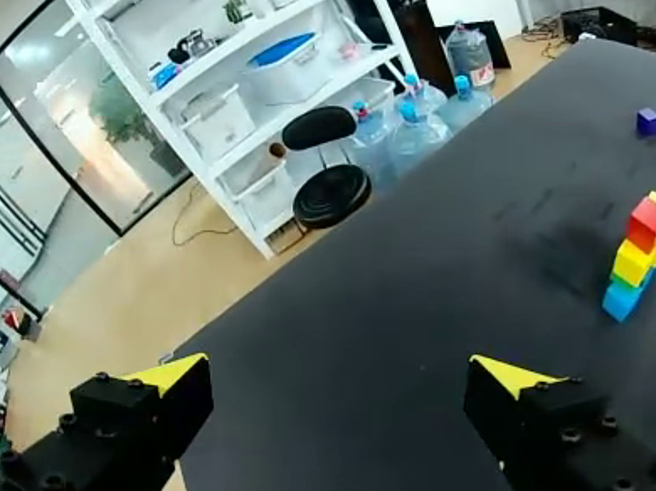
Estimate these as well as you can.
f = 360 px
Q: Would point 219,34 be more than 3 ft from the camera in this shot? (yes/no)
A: Yes.
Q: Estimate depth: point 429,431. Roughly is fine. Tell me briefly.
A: Point 429,431 lies at roughly 1 ft from the camera.
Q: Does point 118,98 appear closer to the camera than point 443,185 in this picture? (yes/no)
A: No.
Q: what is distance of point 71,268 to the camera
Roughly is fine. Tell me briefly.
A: The depth of point 71,268 is 10 ft.
